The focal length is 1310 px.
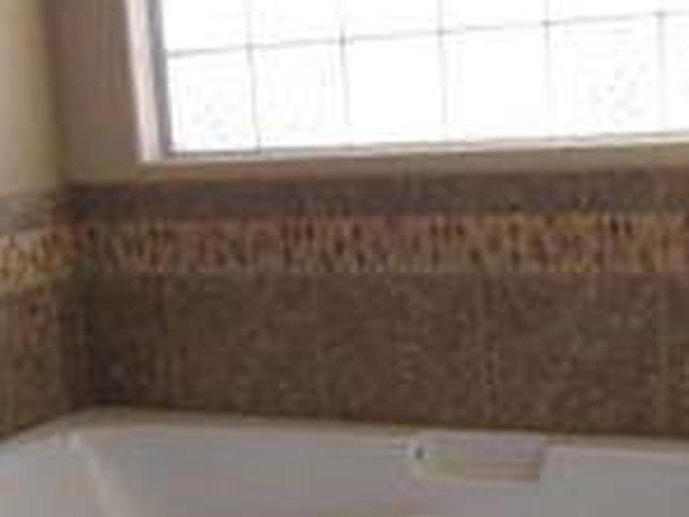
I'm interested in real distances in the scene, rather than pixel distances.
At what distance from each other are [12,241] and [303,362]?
0.65m

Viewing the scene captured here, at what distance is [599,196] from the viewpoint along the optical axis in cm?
237

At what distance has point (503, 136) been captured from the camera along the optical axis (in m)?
2.54

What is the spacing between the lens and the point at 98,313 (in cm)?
288

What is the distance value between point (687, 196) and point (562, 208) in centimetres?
23

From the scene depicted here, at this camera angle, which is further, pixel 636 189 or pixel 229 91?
pixel 229 91

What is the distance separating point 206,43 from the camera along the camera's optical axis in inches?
111

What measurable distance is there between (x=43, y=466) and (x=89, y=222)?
56 centimetres

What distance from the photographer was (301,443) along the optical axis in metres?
2.57

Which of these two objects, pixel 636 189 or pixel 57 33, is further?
pixel 57 33

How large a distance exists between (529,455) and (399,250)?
1.55 ft

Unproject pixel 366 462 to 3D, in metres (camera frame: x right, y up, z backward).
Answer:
(0.04, -0.39, -2.51)

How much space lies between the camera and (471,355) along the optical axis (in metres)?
2.52

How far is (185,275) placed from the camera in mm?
2768

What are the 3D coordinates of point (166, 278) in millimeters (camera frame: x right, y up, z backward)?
(-377, -43, -2791)

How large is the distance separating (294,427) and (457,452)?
356 millimetres

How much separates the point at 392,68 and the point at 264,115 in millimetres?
308

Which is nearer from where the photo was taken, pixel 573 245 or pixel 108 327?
pixel 573 245

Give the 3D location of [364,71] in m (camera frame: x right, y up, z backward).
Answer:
(0.04, 0.38, -2.66)

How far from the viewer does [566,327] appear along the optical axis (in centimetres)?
243

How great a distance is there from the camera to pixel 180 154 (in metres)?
2.84
